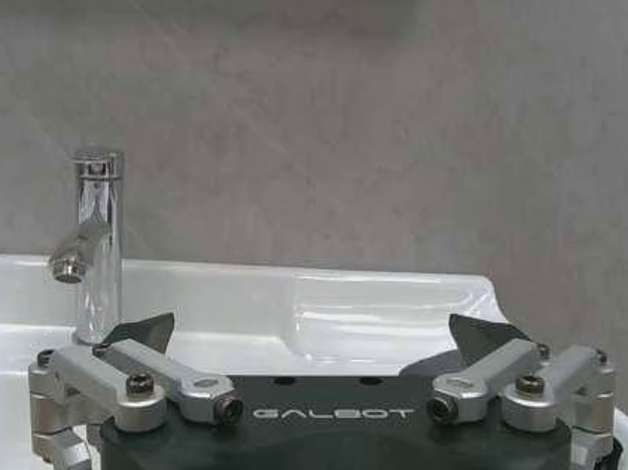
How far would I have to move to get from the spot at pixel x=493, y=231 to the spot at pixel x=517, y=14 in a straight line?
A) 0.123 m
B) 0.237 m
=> B
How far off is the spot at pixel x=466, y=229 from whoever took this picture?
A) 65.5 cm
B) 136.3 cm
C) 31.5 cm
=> A
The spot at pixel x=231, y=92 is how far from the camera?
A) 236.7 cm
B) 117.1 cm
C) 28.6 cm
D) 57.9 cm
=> D
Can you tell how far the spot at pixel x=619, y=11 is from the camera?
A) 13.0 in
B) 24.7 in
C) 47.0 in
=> B
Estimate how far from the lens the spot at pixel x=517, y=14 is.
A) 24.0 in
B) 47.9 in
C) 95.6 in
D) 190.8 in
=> A
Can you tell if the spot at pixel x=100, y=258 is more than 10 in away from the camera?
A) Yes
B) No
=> A
